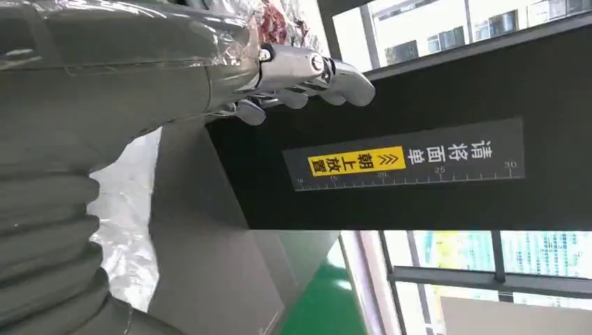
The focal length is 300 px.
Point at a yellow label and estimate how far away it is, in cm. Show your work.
Location: (377, 160)
Endpoints: (310, 166), (404, 157)
Size in pixels = √((404 − 310)² + (166 − 157)²) = 94 px
Actual size ≈ 8.4 cm
Depth = focal length × actual size ÷ size in pixels = 300 × 8.4 ÷ 94 = 26.8 cm
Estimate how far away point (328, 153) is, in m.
0.272
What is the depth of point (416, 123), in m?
0.229
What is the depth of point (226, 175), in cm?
34.0
